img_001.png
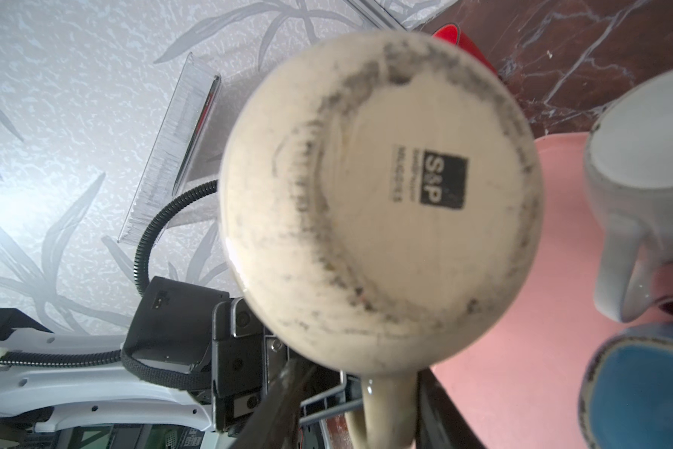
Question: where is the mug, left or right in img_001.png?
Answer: right

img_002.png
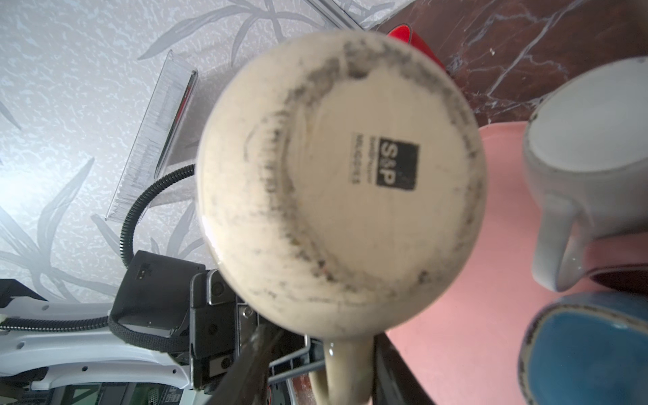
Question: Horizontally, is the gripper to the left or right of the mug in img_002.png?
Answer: left

